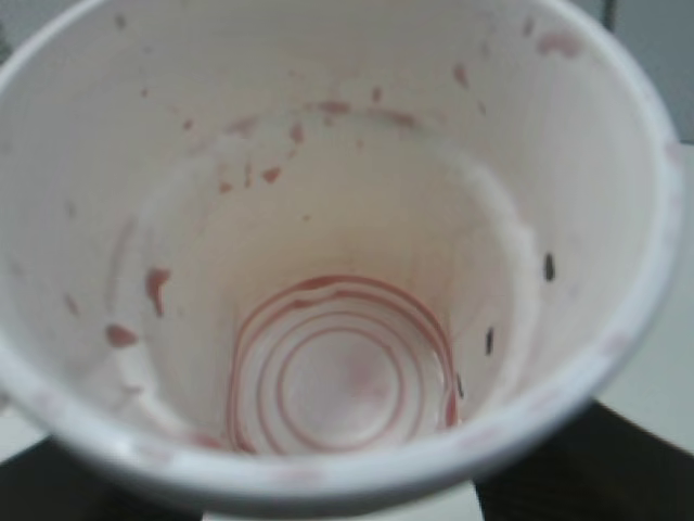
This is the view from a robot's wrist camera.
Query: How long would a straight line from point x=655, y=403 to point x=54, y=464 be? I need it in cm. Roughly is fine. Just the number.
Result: 20
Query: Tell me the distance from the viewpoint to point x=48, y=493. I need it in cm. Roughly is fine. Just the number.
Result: 6
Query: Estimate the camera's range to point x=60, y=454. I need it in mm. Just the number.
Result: 67
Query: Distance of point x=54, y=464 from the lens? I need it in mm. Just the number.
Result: 65
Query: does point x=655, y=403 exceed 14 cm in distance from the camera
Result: Yes
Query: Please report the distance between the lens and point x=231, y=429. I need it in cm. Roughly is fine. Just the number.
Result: 10
